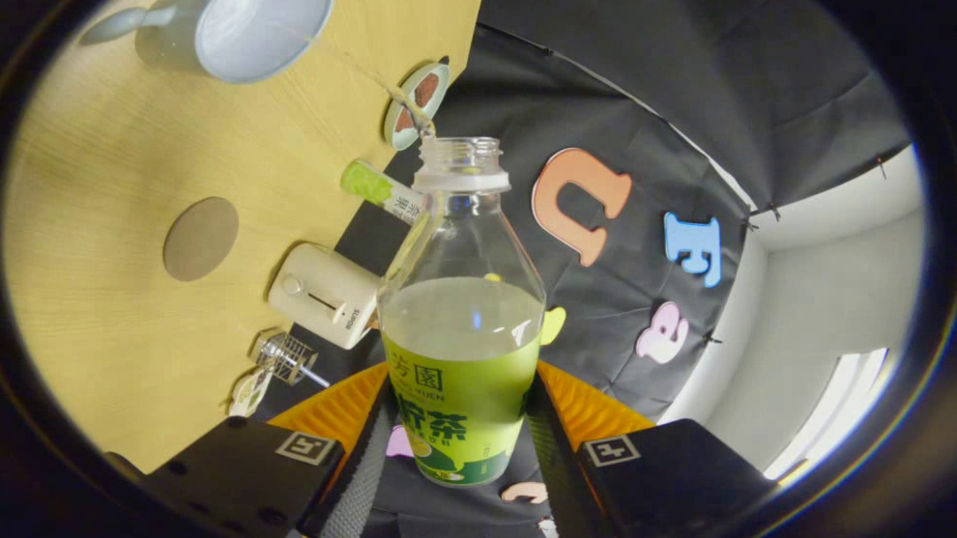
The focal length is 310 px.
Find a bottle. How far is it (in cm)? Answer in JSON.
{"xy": [460, 295], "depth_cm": 9.6}
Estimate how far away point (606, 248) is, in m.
0.818
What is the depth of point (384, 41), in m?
0.378
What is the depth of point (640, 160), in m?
0.827
